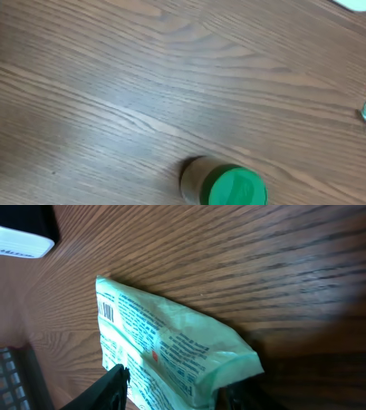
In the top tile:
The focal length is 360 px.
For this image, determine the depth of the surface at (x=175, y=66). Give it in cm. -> Approx. 43.9 centimetres
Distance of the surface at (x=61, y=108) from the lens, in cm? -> Approx. 39.2 centimetres
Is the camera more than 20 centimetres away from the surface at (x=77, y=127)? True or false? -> True
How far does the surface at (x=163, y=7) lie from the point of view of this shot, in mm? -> Approx. 435 millimetres
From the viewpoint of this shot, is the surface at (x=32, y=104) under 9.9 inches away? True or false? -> False
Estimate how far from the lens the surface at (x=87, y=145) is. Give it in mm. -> Approx. 401 millimetres
